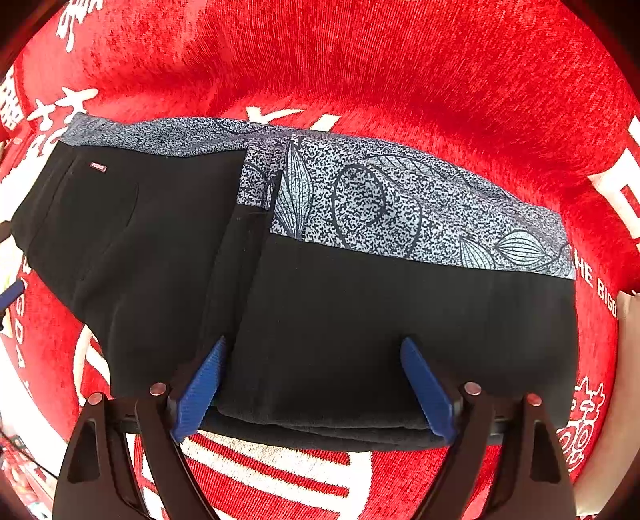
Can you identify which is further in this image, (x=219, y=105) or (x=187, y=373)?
(x=219, y=105)

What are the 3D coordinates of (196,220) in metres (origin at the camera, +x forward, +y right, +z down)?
(0.142, -0.075, -0.034)

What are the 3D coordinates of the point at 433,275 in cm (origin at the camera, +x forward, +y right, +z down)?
(12.4, 6.4, 0.1)

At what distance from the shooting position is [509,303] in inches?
4.67

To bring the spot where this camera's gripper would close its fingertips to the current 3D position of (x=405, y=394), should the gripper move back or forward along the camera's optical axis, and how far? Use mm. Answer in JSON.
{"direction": "back", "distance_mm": 27}

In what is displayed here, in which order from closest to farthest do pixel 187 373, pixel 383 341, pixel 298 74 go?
pixel 187 373
pixel 383 341
pixel 298 74

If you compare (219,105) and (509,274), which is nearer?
(509,274)

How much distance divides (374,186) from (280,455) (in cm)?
17.3

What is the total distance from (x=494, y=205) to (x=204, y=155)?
20.8 cm

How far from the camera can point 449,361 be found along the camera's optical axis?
11.0 cm

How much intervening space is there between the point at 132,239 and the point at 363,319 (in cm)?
16.0

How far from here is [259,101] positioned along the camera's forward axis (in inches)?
7.90

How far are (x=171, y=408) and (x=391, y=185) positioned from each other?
143 mm

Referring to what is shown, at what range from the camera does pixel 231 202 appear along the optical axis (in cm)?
14.5

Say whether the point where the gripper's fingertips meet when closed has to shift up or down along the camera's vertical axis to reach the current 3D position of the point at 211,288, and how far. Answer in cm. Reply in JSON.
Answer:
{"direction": "up", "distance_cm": 2.9}

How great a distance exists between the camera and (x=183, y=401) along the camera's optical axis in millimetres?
65

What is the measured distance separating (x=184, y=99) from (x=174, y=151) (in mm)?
102

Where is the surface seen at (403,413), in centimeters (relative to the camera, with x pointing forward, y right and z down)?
(9.8, 4.2, 6.6)

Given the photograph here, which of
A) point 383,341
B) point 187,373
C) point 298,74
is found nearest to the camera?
point 187,373

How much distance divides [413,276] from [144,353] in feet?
0.528

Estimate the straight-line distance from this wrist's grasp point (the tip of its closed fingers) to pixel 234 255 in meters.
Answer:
0.065

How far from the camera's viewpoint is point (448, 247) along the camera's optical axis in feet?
0.405

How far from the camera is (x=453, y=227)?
12.2cm

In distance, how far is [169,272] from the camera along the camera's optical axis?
13.2cm

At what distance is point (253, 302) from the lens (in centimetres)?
11.7

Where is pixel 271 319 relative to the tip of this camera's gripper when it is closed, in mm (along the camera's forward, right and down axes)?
(-15, -21, -15)

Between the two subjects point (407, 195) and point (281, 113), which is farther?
point (281, 113)
